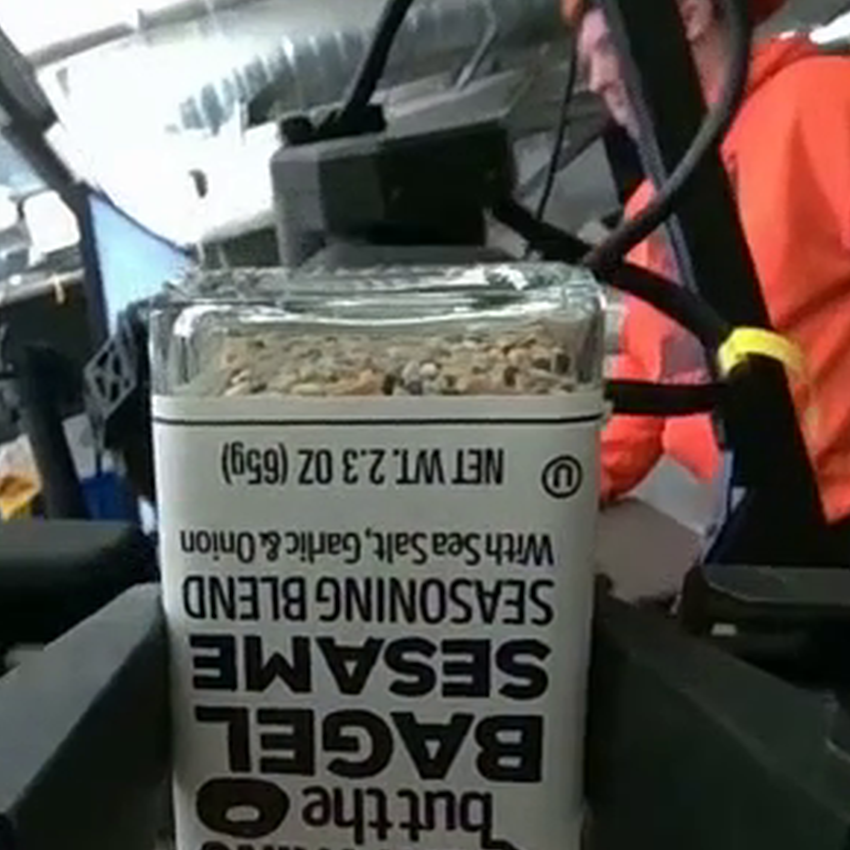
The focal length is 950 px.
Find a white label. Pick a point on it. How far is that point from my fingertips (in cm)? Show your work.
Where the fingertips would meet: pixel (374, 641), depth ≈ 11.0 cm
White label: pixel (373, 614), depth ≈ 8.9 cm
Ahead = object depth - fingertip depth = 8.9 - 11.0 = -2.1 cm
Right of the fingertips ≈ -0.2 cm
Down from the fingertips ≈ -0.6 cm
Distance = sqrt(ahead^2 + right^2 + down^2) = sqrt((-2.1)^2 + (-0.2)^2 + (-0.6)^2) = 2.2 cm
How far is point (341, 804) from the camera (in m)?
0.093
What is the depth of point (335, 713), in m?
0.091
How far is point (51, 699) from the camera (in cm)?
7.7
